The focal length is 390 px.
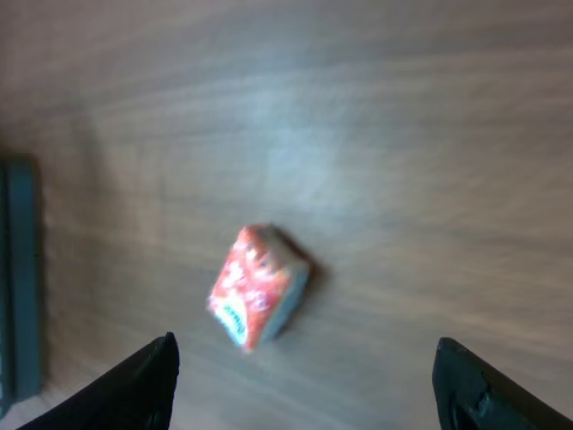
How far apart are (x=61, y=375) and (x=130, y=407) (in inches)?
19.85

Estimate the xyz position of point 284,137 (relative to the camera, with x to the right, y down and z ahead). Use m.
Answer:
(-0.001, -0.055, 0.276)

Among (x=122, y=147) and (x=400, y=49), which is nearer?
(x=400, y=49)

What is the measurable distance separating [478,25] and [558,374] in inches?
7.24

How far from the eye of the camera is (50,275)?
19.32 inches

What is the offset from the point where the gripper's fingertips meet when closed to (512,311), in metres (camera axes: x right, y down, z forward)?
(0.113, 0.015, 0.100)

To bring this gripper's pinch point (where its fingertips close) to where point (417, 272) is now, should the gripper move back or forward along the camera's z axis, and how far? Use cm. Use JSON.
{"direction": "forward", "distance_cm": 12.9}

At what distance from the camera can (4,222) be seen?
0.482 metres

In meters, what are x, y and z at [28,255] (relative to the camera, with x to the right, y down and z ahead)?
(-0.327, 0.051, 0.505)

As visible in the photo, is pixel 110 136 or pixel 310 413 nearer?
pixel 310 413

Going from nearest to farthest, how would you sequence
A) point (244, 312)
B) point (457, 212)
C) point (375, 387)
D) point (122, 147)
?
point (457, 212) < point (375, 387) < point (244, 312) < point (122, 147)

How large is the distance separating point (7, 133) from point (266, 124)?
1.520ft

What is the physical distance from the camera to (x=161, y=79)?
1.164 ft

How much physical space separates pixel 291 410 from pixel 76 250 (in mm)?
313

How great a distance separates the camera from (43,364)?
0.512 metres

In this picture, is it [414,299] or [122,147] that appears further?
[122,147]

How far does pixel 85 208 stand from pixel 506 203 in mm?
414

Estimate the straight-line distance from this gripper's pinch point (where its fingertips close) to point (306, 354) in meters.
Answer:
0.188

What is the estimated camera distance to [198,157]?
0.329 metres

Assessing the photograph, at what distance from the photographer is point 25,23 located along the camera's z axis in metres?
0.512

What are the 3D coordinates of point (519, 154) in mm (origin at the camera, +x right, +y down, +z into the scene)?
(119, -31, 191)

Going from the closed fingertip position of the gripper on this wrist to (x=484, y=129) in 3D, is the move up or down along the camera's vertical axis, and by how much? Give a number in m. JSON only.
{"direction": "up", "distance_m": 0.080}

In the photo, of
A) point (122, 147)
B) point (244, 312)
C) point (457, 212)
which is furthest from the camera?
point (122, 147)

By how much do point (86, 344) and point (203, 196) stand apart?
0.254 meters

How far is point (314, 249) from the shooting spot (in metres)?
0.265

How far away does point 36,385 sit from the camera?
515 mm

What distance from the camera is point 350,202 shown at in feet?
0.813
